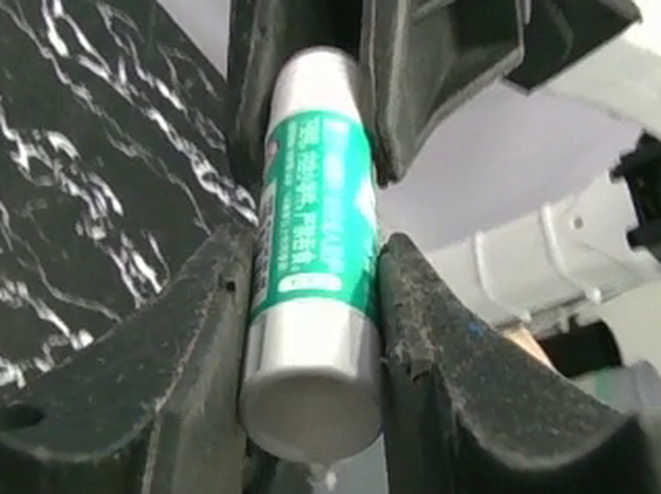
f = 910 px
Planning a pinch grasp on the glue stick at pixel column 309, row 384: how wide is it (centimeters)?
1.7

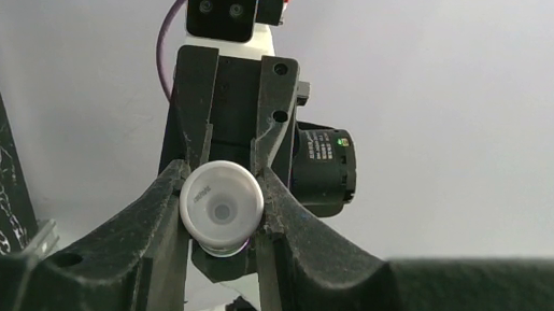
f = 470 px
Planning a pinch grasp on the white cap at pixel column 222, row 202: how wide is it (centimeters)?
2.1

